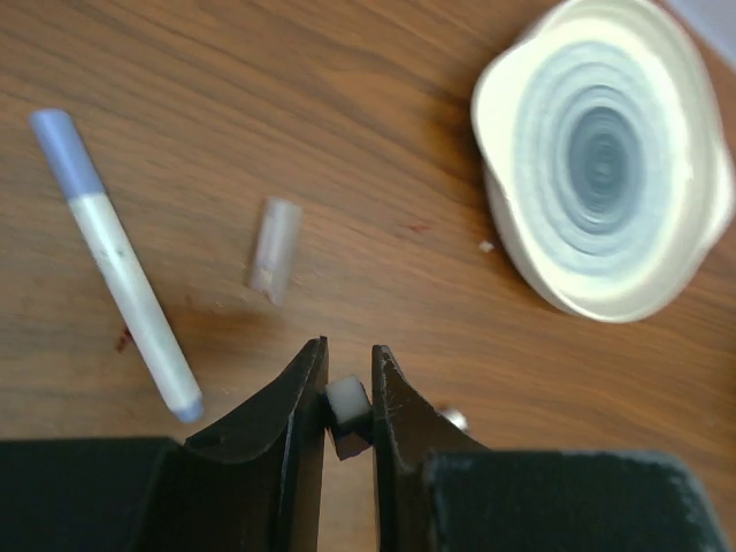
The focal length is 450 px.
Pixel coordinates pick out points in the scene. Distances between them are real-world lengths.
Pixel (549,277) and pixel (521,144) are 7.3cm apart.
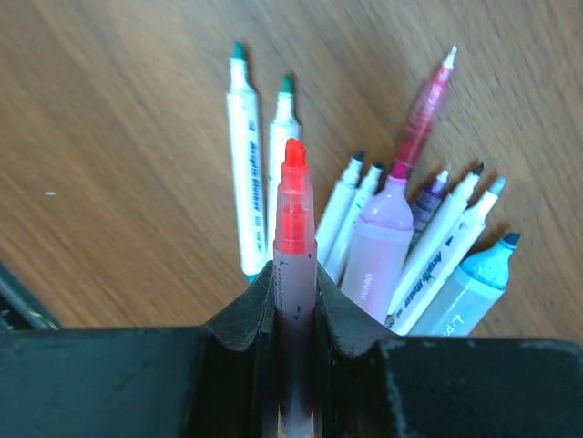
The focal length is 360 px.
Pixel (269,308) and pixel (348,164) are 9.0cm apart.
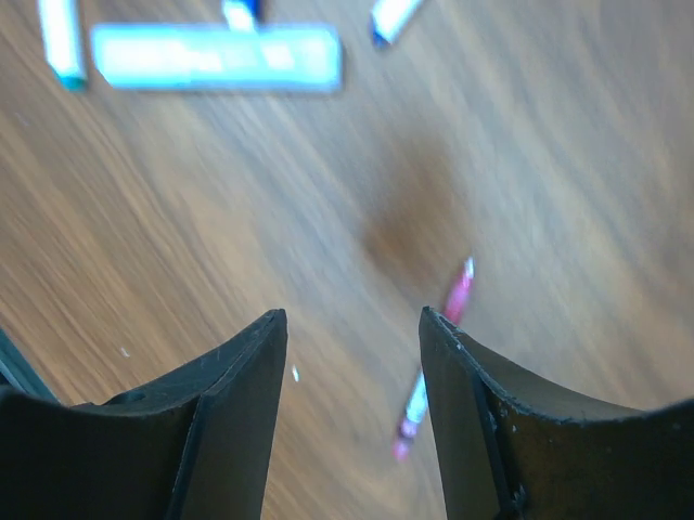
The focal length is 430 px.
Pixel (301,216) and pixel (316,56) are 7.6cm apart.
